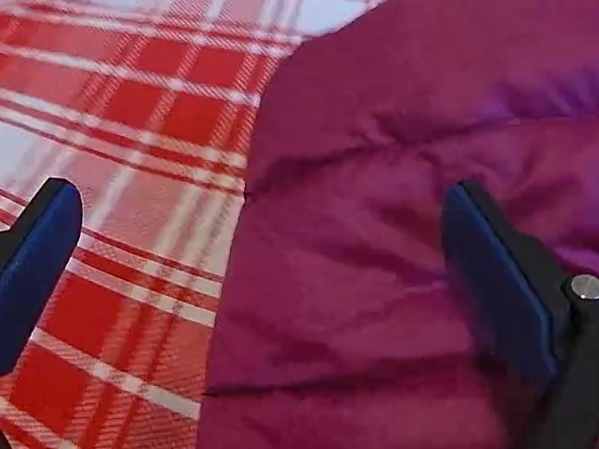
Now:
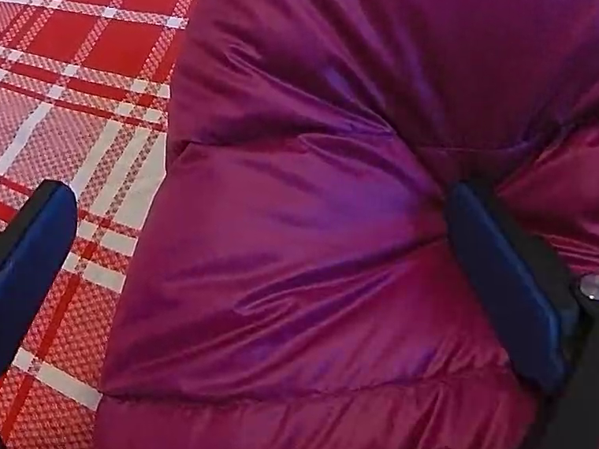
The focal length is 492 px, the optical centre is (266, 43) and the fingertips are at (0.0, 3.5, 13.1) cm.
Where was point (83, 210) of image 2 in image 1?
[172, 260]
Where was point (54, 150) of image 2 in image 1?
[141, 210]
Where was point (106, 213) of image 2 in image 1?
[195, 263]
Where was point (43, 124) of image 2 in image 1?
[130, 187]
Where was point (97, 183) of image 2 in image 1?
[183, 238]
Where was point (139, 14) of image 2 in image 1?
[204, 87]
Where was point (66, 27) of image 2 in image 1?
[136, 95]
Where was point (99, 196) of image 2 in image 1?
[186, 249]
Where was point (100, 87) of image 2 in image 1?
[179, 156]
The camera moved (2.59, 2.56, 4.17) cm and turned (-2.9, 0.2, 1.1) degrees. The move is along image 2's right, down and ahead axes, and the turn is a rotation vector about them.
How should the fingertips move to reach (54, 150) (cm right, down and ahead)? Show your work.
In image 1: (141, 210)
Lens distortion: too large to triangulate
Depth ≈ 17.2 cm
Right of the camera ≈ -8.1 cm
Down from the camera ≈ 4.1 cm
From the fingertips = (right, down, depth) − fingertips = (-8.1, 4.1, 17.2) − (0.0, 3.5, 13.1) = (-8.1, 0.6, 4.1) cm
Is that point where the fingertips would close? no
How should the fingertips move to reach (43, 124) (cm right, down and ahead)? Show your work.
In image 1: (130, 187)
Lens distortion: too large to triangulate
Depth ≈ 18.3 cm
Right of the camera ≈ -9.0 cm
Down from the camera ≈ 3.3 cm
From the fingertips = (right, down, depth) − fingertips = (-9.0, 3.3, 18.3) − (0.0, 3.5, 13.1) = (-9.0, -0.2, 5.2) cm
Is that point where the fingertips would close? no
